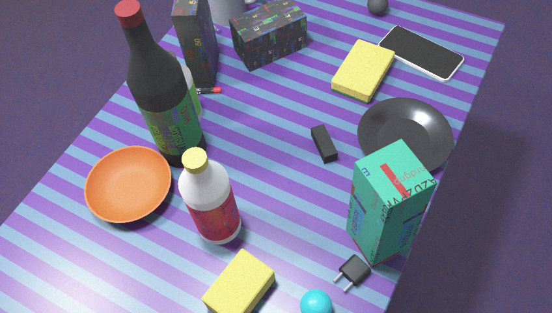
how much farther is the block near (x=324, y=143) compared to the bottle near (x=159, y=88)
Answer in a sentence. -> The front-to-back separation from the bottle near (x=159, y=88) back to the block near (x=324, y=143) is 0.143 m.
how much farther is the box near (x=196, y=40) compared to pixel (x=212, y=306)
Answer in a sentence. -> The front-to-back separation from pixel (x=212, y=306) back to the box near (x=196, y=40) is 0.145 m.
how much farther is pixel (x=139, y=117) compared to pixel (x=349, y=281)
Answer in a sentence. -> The front-to-back separation from pixel (x=349, y=281) back to pixel (x=139, y=117) is 0.179 m.
Using depth, how far is the box near (x=196, y=40) from the block near (x=324, y=143)? Answer in a sentence. -> From the box near (x=196, y=40) to the block near (x=324, y=143) it is 0.261 m.
